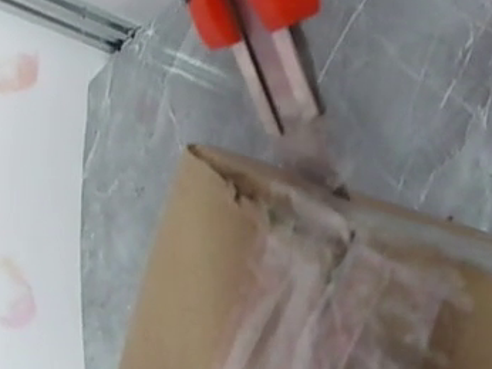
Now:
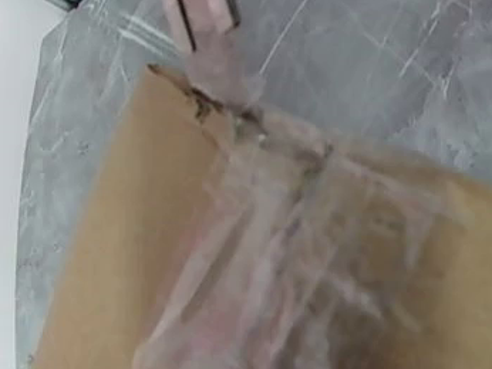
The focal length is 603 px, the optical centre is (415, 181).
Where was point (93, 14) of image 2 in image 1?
[137, 55]
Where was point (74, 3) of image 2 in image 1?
[116, 45]
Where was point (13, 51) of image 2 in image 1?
[61, 98]
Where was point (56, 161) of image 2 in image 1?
[113, 203]
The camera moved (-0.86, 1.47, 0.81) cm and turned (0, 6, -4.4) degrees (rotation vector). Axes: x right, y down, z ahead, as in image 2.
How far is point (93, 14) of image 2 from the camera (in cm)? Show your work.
Match in image 1: (137, 55)
Lens distortion: too large to triangulate
Depth by eye: about 49.0 cm
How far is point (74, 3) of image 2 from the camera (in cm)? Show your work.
Match in image 1: (116, 45)
Lens distortion: too large to triangulate
Depth by eye: about 57.4 cm
